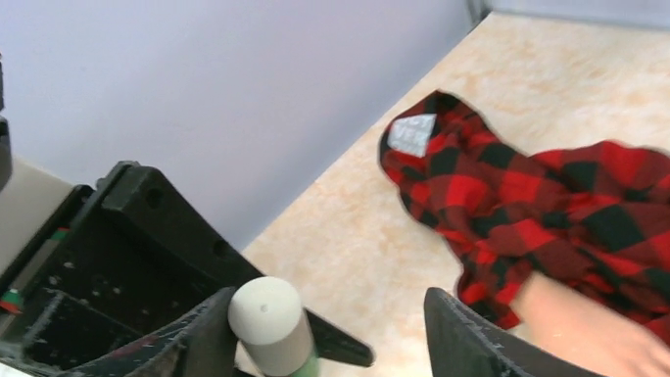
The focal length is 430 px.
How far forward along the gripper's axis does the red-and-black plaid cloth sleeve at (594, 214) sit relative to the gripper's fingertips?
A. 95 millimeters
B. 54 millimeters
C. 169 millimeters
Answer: C. 169 millimeters
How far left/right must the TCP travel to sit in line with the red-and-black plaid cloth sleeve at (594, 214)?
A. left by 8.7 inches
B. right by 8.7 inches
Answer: B. right by 8.7 inches
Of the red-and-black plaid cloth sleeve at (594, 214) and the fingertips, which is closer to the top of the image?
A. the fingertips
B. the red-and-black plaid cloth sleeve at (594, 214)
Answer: B. the red-and-black plaid cloth sleeve at (594, 214)
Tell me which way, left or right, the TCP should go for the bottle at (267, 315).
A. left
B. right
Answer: A. left
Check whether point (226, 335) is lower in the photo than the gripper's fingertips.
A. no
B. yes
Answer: B. yes
